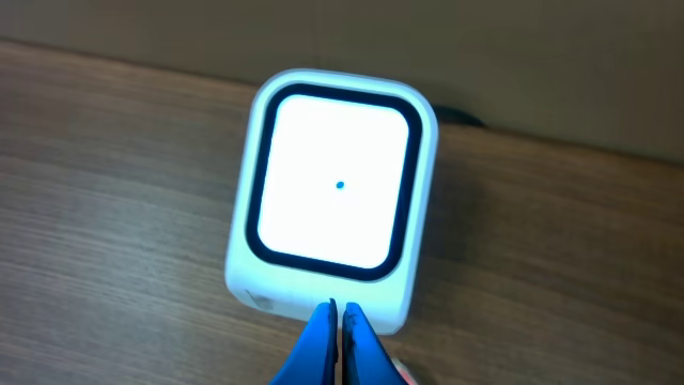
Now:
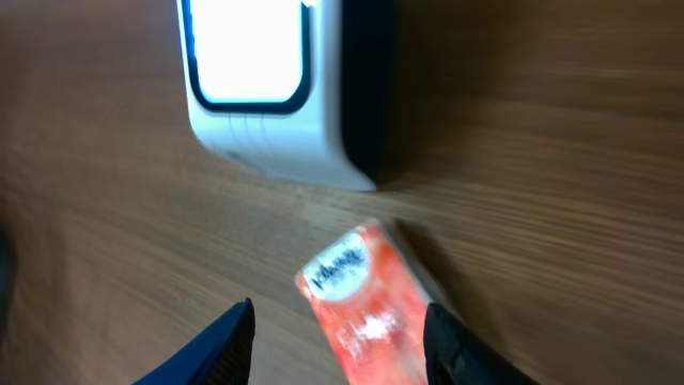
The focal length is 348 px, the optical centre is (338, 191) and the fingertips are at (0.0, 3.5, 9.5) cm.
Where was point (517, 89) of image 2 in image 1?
[485, 261]
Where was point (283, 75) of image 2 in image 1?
[369, 248]
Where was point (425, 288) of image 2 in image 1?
out of view
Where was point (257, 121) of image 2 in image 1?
[328, 280]
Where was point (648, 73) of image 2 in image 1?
[551, 264]
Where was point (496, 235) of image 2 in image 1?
[477, 372]
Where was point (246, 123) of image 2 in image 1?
[313, 280]
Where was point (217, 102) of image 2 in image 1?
[277, 251]
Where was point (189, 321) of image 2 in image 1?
out of view
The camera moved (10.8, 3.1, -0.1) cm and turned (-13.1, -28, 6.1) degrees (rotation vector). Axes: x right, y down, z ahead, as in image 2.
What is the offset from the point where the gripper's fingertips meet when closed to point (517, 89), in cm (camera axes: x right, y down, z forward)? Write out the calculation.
In image 1: (485, 261)
Lens distortion: small
Corrected for the turn = (485, 261) rotated by (13.1, 28, -6.1) degrees = (766, 157)
Shift in x = 766 - 517 = 249 px
Pixels from centre = 766 - 338 = 428 px
Depth = (focal length * move right - pixels from centre * move ahead) / shift = (348 * 10.8 - 428 * (-0.1)) / 249 = (3758.4 - (-42.8)) / 249 = 3801.2 / 249 = 15.3 cm
Right of the camera = (x - centre x) * depth / focal length = (517 - 338) * 15.3 / 348 = 7.9 cm
Down from the camera = (y - centre y) * depth / focal length = (89 - 191) * 15.3 / 348 = -4.5 cm
Offset = (right, down, depth) - fingertips = (7.9, -4.5, 15.3) - (0.0, 3.5, 9.5) = (7.9, -8.0, 5.8) cm
Between the fingers? no
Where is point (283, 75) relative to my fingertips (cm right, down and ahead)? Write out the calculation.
In image 1: (369, 248)
Lens distortion: small
Corrected for the turn = (369, 248) rotated by (13.1, 28, -6.1) degrees = (567, 155)
Shift in x = 567 - 283 = 284 px
Pixels from centre = 567 - 338 = 229 px
Depth = (focal length * move right - pixels from centre * move ahead) / shift = (348 * 10.8 - 229 * (-0.1)) / 284 = (3758.4 - (-22.9)) / 284 = 3781.3 / 284 = 13.3 cm
Right of the camera = (x - centre x) * depth / focal length = (283 - 338) * 13.3 / 348 = -2.1 cm
Down from the camera = (y - centre y) * depth / focal length = (75 - 191) * 13.3 / 348 = -4.4 cm
Offset = (right, down, depth) - fingertips = (-2.1, -4.4, 13.3) - (0.0, 3.5, 9.5) = (-2.1, -7.9, 3.8) cm
Between the fingers? no
